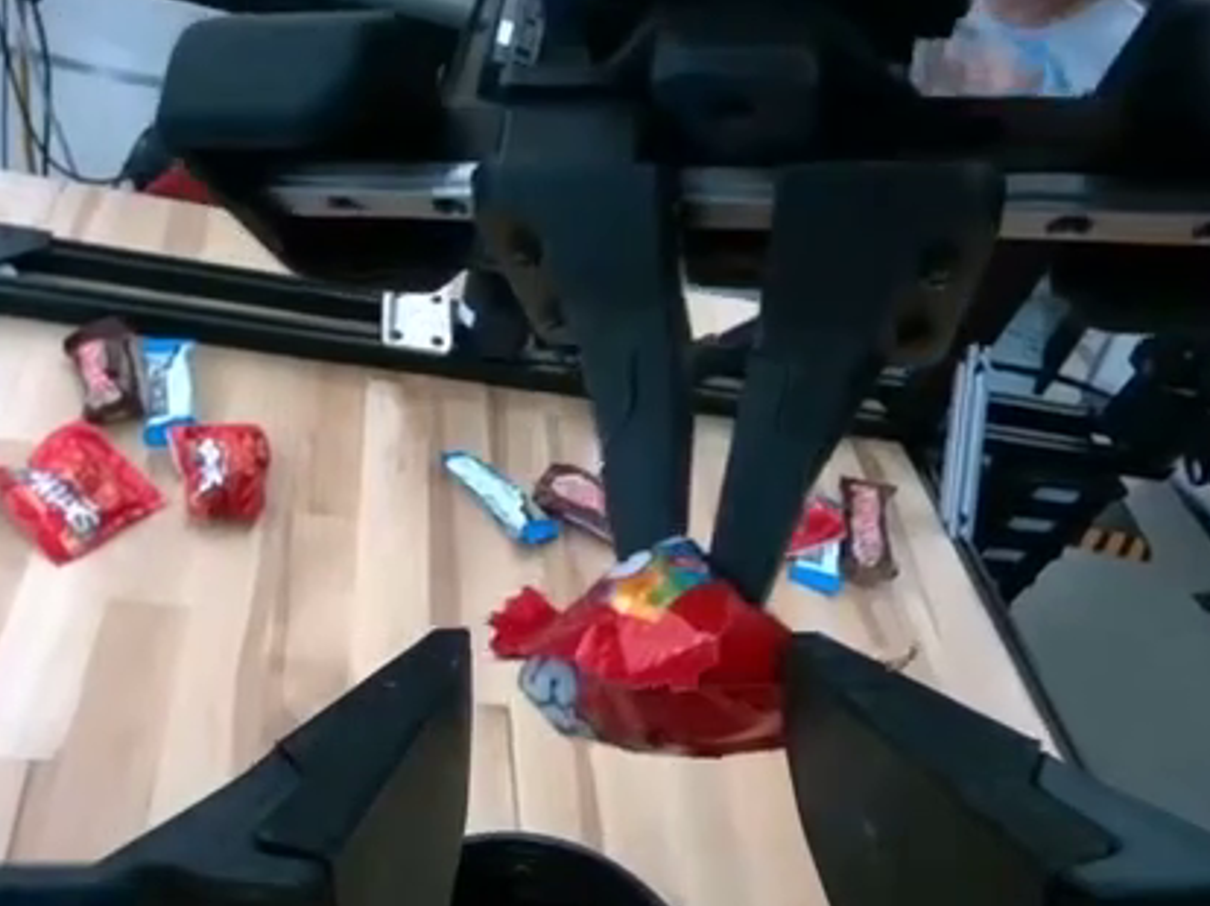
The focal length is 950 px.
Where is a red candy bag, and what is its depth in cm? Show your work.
Location: (77, 495)
Endpoints: (19, 522), (124, 458)
Apparent size = sqrt((124 - 19)**2 + (522 - 458)**2) = 123 px
Real size ~ 6.8 cm
Depth = focal length * real size / apparent size = 950 * 6.8 / 123 = 52.5 cm
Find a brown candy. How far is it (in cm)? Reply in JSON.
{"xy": [103, 346], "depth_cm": 61.3}
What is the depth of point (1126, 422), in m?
0.846
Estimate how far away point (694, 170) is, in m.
0.149
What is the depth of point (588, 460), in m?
0.688
